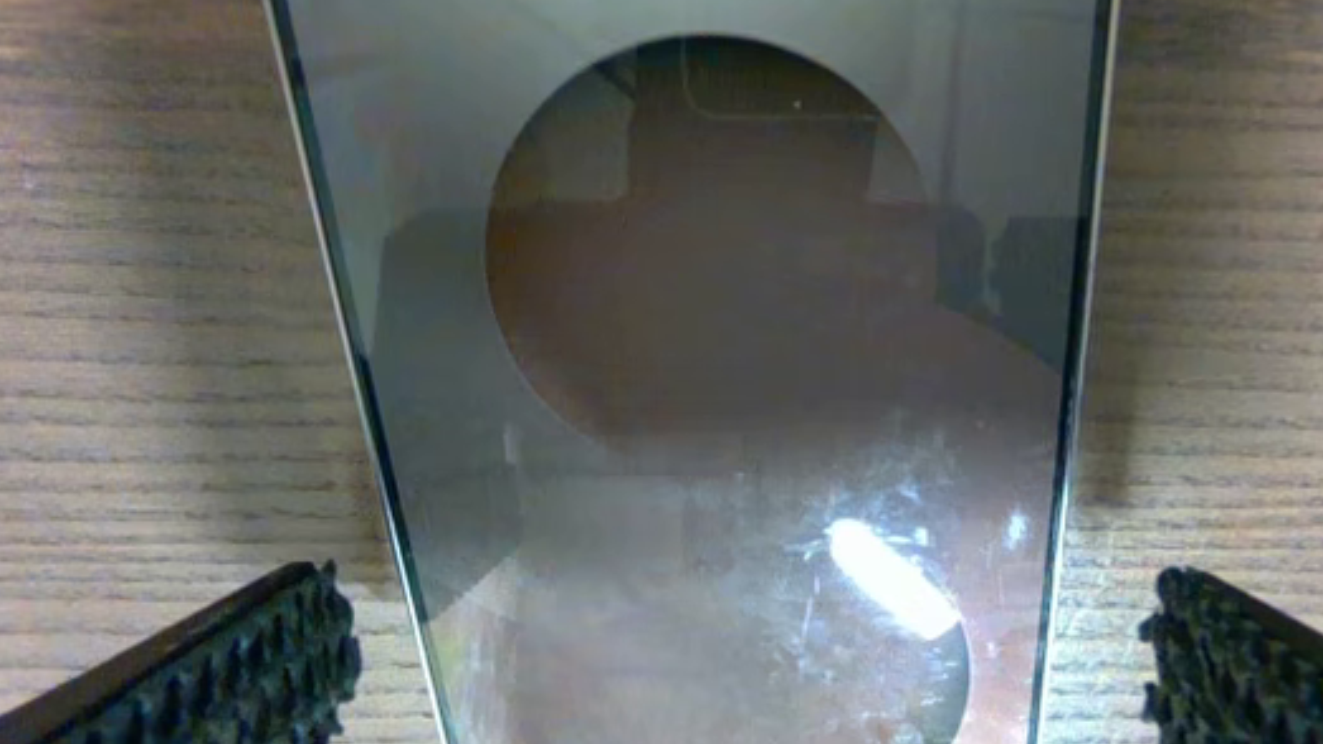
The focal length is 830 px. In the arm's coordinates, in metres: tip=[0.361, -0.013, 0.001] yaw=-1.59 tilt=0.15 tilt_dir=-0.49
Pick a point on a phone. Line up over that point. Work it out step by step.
Phone: pixel (699, 99)
Going straight down, the gripper lands at: (752, 559)
Error right in the image ≈ -0.006 m
Error up in the image ≈ 0.058 m
Image right, in the arm's axes = (cos(yaw), sin(yaw)) = (cos(-1.59), sin(-1.59)) = (-0.019, -1.000)
Image up, in the arm's axes = (-sin(yaw), cos(yaw)) = (1.000, -0.019)
Move = error right × image right + error up × image up = -0.006 × (-0.019, -1.000) + 0.058 × (1.000, -0.019) = (0.058, 0.005) m
New position = tip + move = (0.361, -0.013) + (0.058, 0.005) = (0.419, -0.008) m
Distance to move = √(0.058² + 0.005²) = 0.058 m
Lined up before moving (within 0.02 m)? 0.058 ≥ 0.02, so no
